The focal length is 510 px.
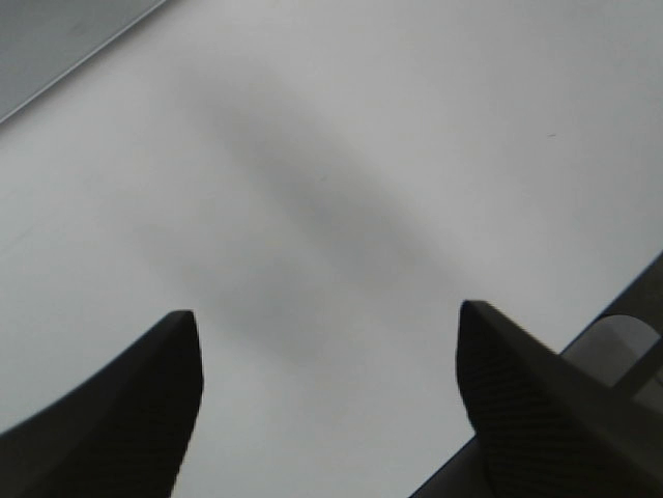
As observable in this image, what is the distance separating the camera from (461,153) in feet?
1.10

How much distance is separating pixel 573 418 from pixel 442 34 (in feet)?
1.04

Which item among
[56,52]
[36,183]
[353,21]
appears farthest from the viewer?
[353,21]

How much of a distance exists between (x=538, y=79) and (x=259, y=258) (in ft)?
0.72

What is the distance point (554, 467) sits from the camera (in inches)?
3.01

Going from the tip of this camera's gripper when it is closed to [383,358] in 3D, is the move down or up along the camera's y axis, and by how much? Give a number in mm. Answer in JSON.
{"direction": "down", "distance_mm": 49}

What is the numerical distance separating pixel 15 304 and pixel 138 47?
176mm

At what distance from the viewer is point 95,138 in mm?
323

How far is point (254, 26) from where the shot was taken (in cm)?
34.1

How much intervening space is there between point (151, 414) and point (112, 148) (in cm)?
26.7

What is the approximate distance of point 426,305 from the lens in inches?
12.56

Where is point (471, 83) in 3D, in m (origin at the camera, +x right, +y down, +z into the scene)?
(0.095, -0.095, 0.343)

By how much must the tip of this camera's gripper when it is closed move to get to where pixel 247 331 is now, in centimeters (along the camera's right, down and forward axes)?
(-5.0, 3.2, 19.1)

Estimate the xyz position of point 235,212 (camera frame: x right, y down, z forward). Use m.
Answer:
(-0.059, -0.009, 0.321)

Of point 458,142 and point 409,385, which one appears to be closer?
point 409,385

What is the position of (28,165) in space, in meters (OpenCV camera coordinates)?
(-0.186, -0.037, 0.318)

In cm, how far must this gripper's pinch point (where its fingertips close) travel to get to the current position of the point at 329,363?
19.7

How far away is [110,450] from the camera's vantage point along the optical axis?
7.5cm

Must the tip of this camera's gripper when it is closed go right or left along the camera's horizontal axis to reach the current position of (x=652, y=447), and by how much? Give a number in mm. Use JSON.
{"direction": "right", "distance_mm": 41}

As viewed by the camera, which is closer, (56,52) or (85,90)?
(56,52)

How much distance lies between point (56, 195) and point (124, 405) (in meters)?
0.28

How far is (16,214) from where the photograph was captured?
31.4 cm

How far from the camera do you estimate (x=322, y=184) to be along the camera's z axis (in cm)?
32.7

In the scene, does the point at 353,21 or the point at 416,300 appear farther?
the point at 353,21

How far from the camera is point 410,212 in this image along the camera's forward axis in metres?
0.33

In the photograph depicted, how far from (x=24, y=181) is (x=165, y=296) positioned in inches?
4.42

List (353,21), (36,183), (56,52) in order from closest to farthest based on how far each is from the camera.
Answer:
(56,52) → (36,183) → (353,21)
